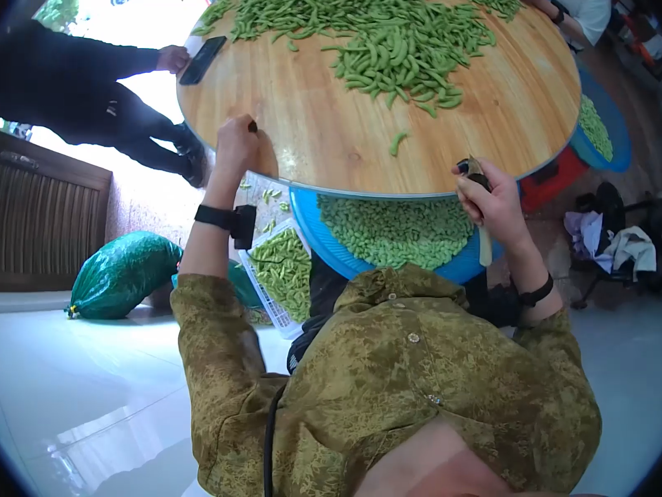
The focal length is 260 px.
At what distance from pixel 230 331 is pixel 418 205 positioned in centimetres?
43.4

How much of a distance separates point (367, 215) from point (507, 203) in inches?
11.33

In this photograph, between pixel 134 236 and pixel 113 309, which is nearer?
pixel 113 309

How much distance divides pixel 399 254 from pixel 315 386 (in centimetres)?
33.2

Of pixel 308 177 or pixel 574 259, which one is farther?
pixel 574 259

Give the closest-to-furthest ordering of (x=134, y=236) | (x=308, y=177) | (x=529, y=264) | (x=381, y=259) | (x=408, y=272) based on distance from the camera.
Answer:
(x=529, y=264) → (x=408, y=272) → (x=308, y=177) → (x=381, y=259) → (x=134, y=236)

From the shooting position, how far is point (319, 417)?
6.34 inches

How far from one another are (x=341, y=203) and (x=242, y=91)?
315 mm

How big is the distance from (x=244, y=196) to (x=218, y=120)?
33.39 inches

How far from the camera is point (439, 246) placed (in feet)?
1.54

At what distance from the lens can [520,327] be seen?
1.032ft

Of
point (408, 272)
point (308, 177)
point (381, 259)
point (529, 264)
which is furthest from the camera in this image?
point (381, 259)

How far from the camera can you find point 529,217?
103.8 cm

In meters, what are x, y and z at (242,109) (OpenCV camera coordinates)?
(-0.174, -0.270, 0.423)

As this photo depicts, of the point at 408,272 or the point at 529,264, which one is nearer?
the point at 529,264

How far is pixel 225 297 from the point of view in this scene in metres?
0.34

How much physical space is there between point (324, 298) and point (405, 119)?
14.84 inches

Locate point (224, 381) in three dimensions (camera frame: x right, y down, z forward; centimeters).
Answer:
(-10.5, 13.2, 21.0)

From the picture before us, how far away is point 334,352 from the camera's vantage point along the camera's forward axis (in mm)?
238

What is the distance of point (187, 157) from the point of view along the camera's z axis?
1.28 m

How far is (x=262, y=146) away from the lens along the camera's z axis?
40.3 centimetres

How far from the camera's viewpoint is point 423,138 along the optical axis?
1.206ft

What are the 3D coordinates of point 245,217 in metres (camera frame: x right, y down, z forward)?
(-0.133, -0.048, 0.378)
